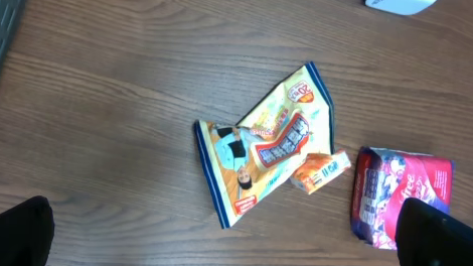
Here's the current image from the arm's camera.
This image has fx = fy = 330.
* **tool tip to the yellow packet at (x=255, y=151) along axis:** 278mm
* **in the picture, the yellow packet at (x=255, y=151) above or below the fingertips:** above
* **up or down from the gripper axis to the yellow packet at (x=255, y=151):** down
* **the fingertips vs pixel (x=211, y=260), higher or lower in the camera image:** higher
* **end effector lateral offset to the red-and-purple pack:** 241mm right
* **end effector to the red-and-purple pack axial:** 281mm
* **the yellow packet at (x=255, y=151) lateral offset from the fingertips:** 45mm right
